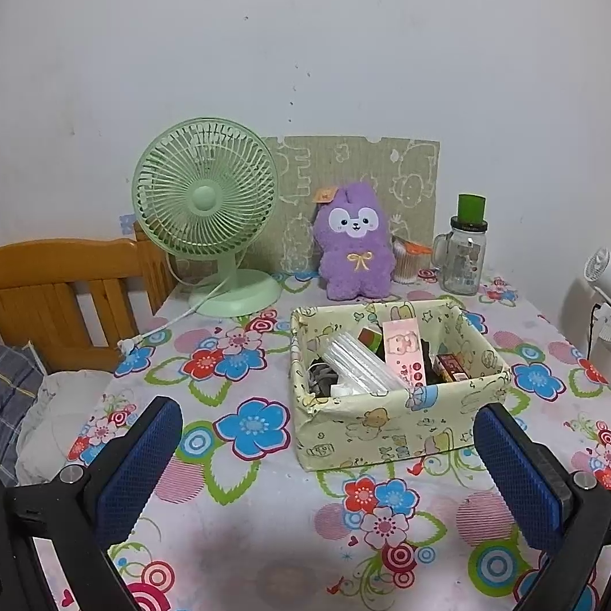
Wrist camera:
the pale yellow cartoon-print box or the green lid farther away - the green lid
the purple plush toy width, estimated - 0.127 meters
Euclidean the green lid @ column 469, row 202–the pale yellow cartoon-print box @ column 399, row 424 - 0.455 meters
